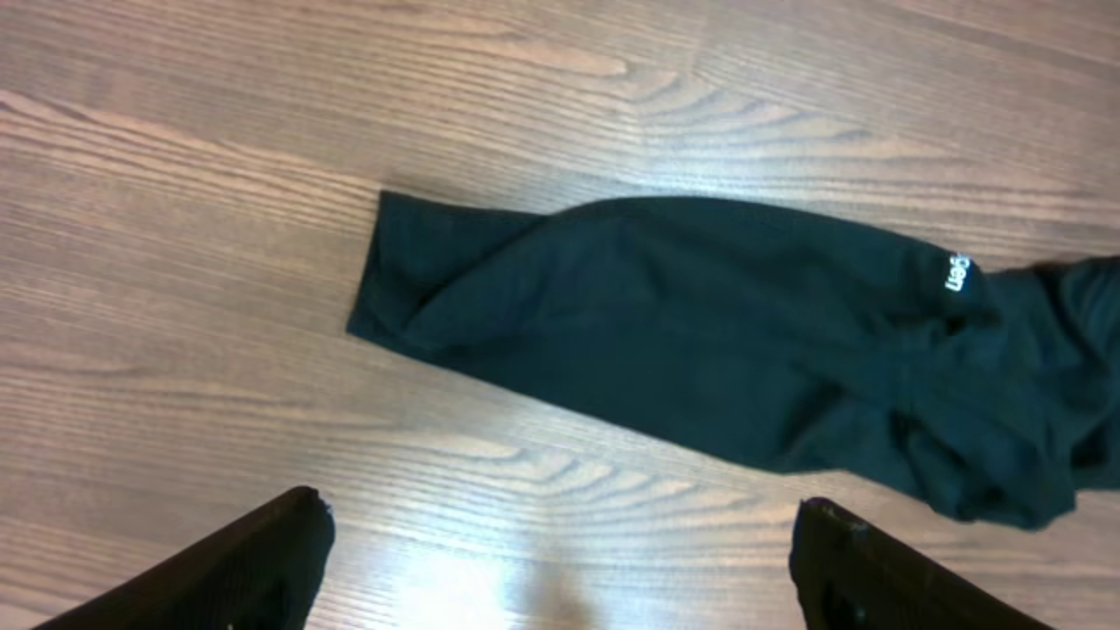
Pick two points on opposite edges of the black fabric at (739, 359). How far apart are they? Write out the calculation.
True span ≈ 18.7 cm
Opposite edges: (725, 458), (763, 207)
Span in the image = √((763 − 725)² + (458 − 207)²) = 254 px
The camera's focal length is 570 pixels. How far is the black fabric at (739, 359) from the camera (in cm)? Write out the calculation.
Depth = focal length × true span / span in the image = 570 × 18.7 / 254 = 42.0 cm
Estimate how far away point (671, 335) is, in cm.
41.3
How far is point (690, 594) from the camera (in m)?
0.433
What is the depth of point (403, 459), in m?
0.409
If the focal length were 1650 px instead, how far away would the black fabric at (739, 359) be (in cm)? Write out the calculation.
Depth = focal length × true span / span in the image = 1650 × 18.7 / 254 = 121.5 cm
